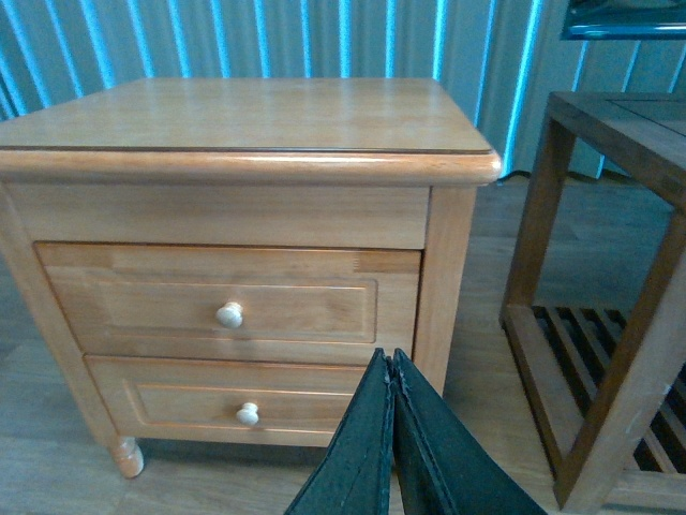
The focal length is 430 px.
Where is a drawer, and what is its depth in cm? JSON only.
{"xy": [317, 306], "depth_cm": 42.5}
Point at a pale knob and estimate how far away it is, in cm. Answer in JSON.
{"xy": [229, 315], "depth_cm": 41.6}
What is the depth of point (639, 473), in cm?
55.5
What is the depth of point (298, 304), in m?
0.425
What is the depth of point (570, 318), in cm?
84.6
